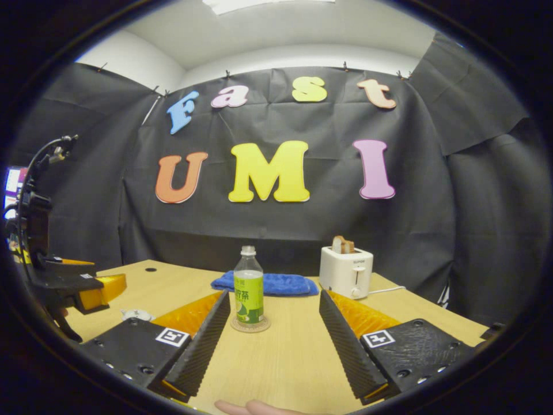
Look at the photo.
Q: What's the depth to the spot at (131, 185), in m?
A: Around 0.979 m
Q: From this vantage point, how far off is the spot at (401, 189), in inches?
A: Around 25.7 in
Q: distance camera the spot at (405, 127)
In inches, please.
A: Around 26.2 in
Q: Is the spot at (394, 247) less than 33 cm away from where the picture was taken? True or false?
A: False
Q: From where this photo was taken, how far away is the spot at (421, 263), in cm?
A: Around 58.2 cm
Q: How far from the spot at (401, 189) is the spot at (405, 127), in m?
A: Around 0.384 m
